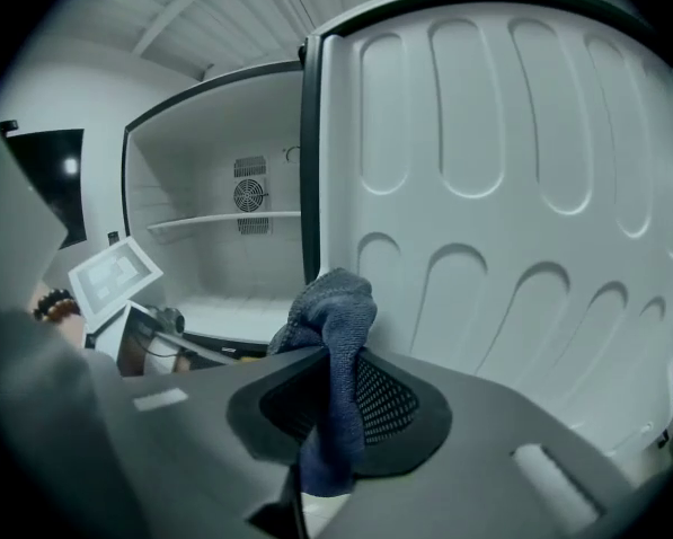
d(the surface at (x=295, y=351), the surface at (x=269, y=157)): 43.4 cm
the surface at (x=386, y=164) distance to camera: 10.8 cm
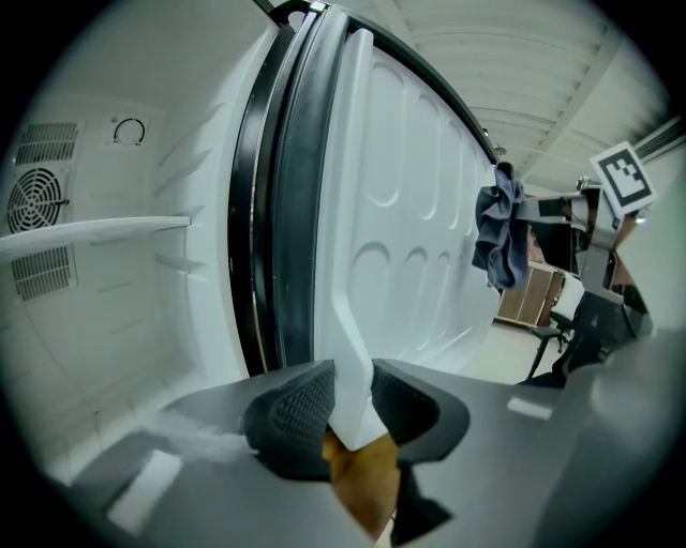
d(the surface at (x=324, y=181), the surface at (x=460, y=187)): 20.3 cm
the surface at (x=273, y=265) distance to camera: 8.3 cm
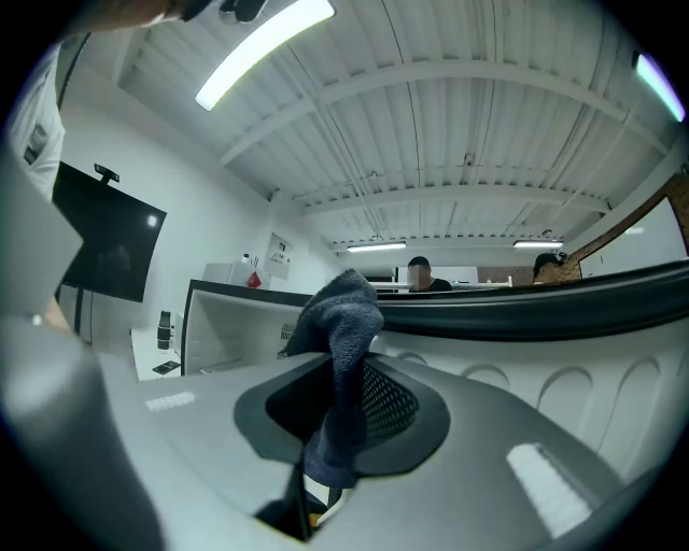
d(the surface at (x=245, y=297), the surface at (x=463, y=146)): 224.1 cm
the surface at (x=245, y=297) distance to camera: 26.1 cm
